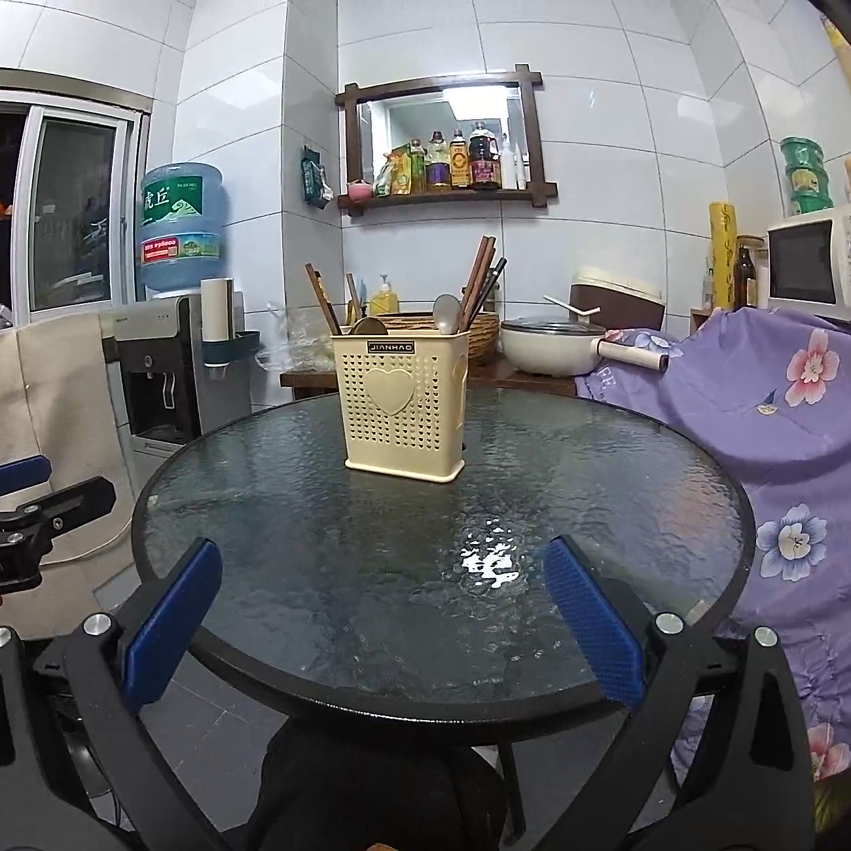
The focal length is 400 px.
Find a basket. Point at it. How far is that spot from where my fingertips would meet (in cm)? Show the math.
Where the fingertips would meet: pixel (384, 534), depth ≈ 12.9 cm
Basket: pixel (400, 385), depth ≈ 41.5 cm
Ahead = object depth - fingertip depth = 41.5 - 12.9 = 28.6 cm
Right of the fingertips ≈ 2.0 cm
Down from the fingertips ≈ -7.5 cm
Distance = √(ahead² + right² + down²) = √(28.6² + 2.0² + (-7.5)²) = 29.6 cm
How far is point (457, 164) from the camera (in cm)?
112.4
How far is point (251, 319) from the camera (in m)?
1.18
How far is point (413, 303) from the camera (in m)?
1.41
